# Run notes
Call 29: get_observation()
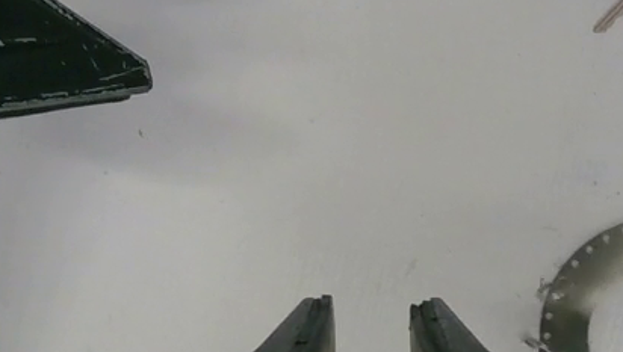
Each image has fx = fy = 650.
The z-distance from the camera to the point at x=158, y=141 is 49.1 cm.
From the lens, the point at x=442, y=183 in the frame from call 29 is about 40.2 cm away.
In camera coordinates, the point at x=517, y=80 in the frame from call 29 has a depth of 39.9 cm.
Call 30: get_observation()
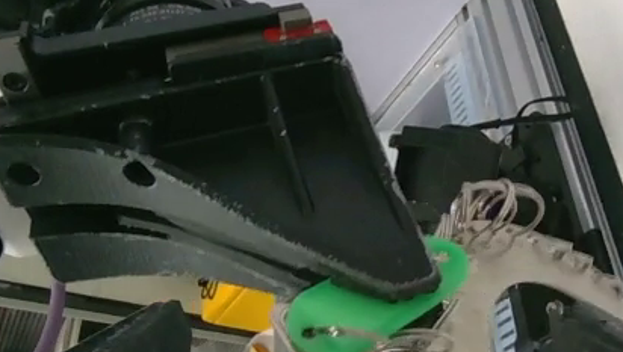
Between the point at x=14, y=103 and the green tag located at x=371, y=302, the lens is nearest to the green tag located at x=371, y=302.
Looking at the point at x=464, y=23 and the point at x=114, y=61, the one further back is the point at x=464, y=23.
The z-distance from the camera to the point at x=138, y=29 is 19.8 cm.
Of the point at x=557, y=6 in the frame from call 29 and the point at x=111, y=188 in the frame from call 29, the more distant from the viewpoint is the point at x=111, y=188 in the frame from call 29.
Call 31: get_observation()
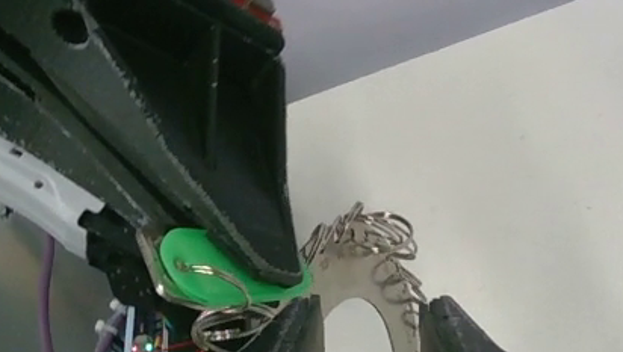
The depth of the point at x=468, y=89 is 64.2 cm.
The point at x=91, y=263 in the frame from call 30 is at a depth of 20.4 cm.
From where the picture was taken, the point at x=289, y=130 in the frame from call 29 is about 45.2 cm away.
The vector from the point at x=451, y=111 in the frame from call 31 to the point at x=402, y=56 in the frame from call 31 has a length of 17.1 cm.
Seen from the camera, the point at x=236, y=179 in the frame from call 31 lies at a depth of 17.8 cm.
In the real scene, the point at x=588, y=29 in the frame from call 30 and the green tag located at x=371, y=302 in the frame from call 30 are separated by 48.3 cm, point to point.
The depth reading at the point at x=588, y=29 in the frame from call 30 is 55.0 cm.
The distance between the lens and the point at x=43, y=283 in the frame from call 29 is 50.0 cm.
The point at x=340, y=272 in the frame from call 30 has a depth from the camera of 15.3 cm.
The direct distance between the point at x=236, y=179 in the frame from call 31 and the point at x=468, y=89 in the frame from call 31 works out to 50.3 cm.
